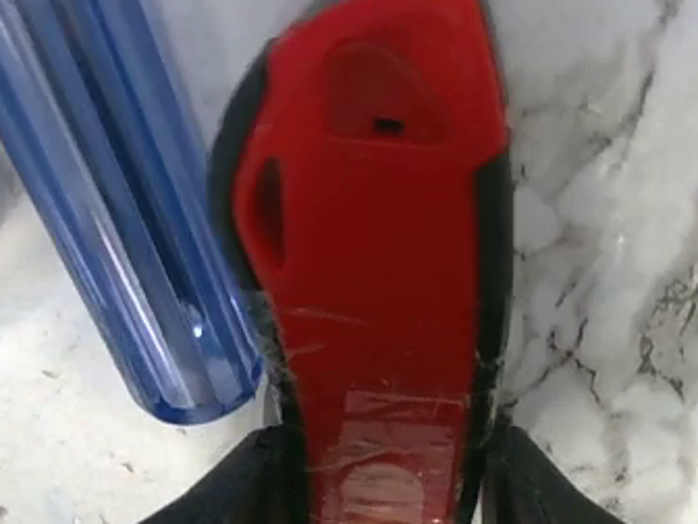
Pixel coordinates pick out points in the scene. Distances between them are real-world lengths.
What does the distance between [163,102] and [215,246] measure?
0.068 ft

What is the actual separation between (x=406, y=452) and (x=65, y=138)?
2.54 inches

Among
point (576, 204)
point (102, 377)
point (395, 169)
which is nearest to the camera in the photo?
point (395, 169)

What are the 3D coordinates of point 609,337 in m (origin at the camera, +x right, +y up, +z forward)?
(0.044, -0.013, 0.133)

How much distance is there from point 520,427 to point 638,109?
0.06 metres

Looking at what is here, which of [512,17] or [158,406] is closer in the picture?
[512,17]

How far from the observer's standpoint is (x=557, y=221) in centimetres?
12.5

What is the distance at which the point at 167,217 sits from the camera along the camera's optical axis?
12.0cm

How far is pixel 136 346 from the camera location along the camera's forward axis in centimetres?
12.7

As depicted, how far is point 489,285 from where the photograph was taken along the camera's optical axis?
0.11 metres

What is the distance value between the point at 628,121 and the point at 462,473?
5.8cm

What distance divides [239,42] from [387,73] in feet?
0.10

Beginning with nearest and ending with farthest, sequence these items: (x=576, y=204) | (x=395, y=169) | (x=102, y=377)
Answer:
(x=395, y=169) < (x=576, y=204) < (x=102, y=377)

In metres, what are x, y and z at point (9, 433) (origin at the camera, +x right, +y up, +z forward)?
(-0.065, -0.033, 0.159)

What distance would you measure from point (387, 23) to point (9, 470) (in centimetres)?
12.1

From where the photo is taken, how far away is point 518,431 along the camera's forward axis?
13.2 centimetres

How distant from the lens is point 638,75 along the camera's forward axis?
11.3 centimetres

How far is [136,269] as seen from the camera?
0.12 m

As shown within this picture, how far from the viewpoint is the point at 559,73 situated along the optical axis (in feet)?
0.38

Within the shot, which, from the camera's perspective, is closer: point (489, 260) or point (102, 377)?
point (489, 260)

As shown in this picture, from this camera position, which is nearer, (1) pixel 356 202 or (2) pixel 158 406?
(1) pixel 356 202

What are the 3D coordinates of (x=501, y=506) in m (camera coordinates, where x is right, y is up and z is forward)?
(0.021, -0.034, 0.109)

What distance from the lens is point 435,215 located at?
0.10 metres
